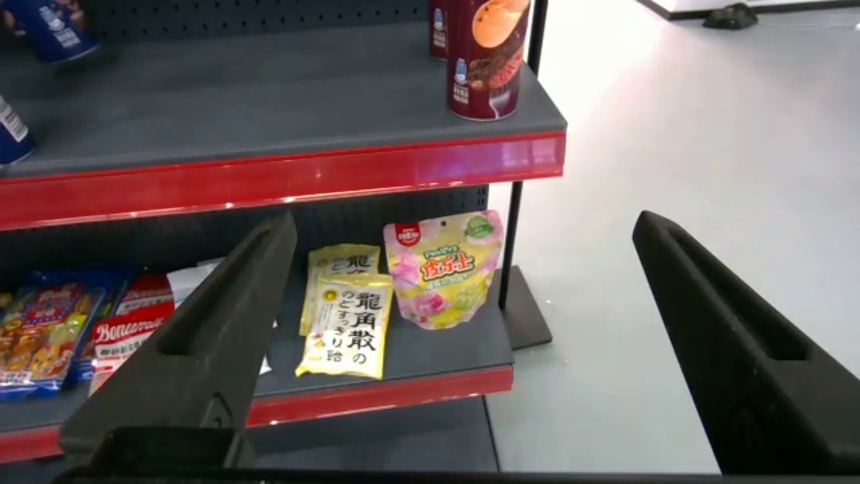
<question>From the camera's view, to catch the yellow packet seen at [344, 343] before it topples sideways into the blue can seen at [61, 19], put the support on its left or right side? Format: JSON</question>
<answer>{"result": "left"}</answer>
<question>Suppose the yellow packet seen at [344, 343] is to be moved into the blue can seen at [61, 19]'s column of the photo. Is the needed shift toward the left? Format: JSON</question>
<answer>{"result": "yes"}</answer>
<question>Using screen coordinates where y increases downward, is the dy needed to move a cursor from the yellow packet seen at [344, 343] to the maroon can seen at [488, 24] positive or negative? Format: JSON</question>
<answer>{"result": "negative"}</answer>
